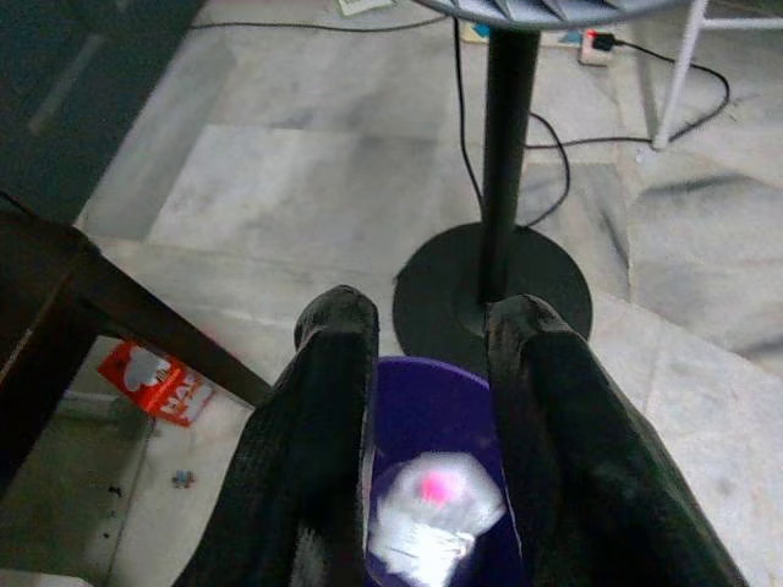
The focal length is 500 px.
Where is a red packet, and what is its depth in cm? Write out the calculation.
Pixel: (159, 384)
Edges: (111, 352), (200, 411)
Span in the image = √((200 - 111)² + (411 - 352)²) = 107 px
Physical span ≈ 14.6 cm
Distance = focal length × physical span / span in the image = 500 × 14.6 / 107 = 68.2 cm
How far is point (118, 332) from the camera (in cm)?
44.3
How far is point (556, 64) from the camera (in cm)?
94.4
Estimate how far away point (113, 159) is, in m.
0.987
